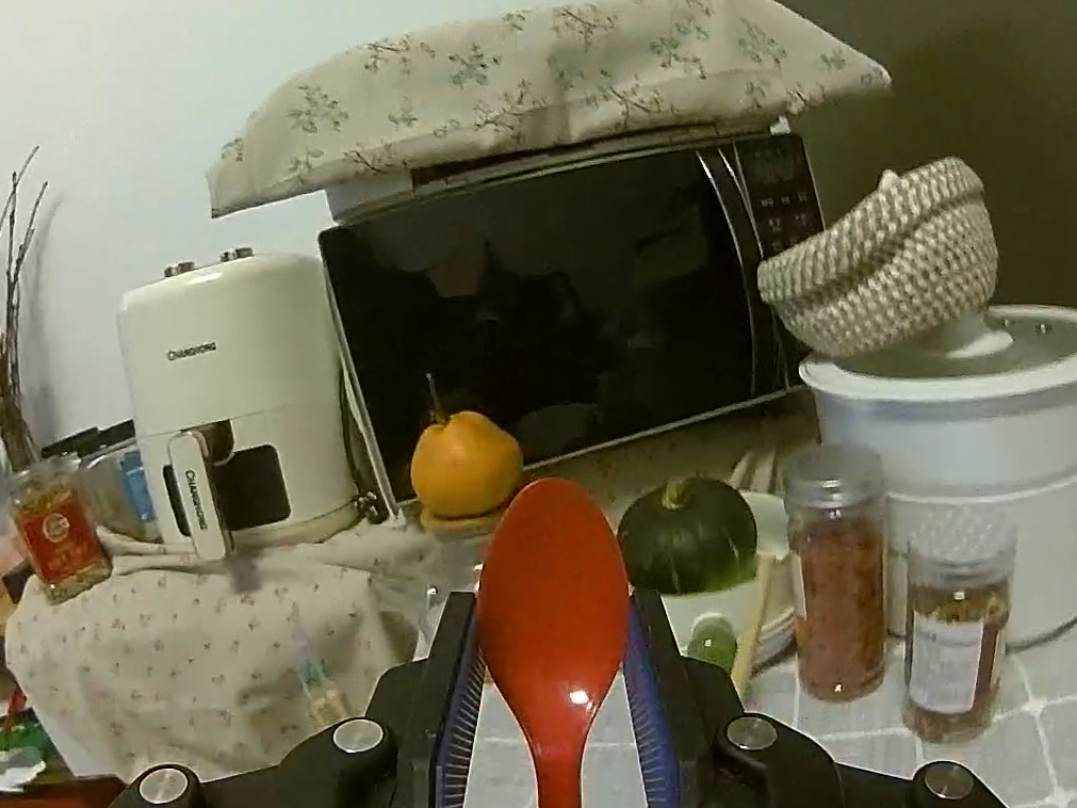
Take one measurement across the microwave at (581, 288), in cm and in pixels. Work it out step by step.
True size: about 25.4 cm
Edges: (544, 152), (623, 440)
Size in the image = sqrt((623 - 544)^2 + (440 - 152)^2) = 299 px
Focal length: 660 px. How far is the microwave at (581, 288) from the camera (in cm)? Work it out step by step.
Distance from the camera = focal length * true size / size in the image = 660 * 25.4 / 299 = 56.1 cm
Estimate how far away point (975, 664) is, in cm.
26.1
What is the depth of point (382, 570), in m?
0.57
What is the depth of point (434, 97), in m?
0.46
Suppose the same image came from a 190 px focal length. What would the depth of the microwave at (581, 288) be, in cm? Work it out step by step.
Distance from the camera = focal length * true size / size in the image = 190 * 25.4 / 299 = 16.1 cm
